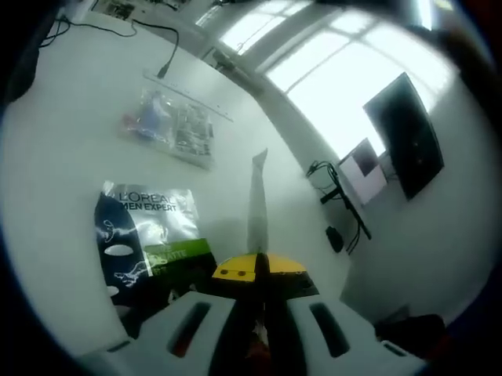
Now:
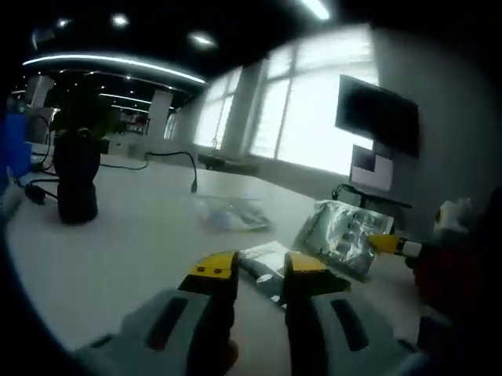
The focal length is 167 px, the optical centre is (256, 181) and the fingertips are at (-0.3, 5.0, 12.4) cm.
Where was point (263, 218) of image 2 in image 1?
[205, 148]
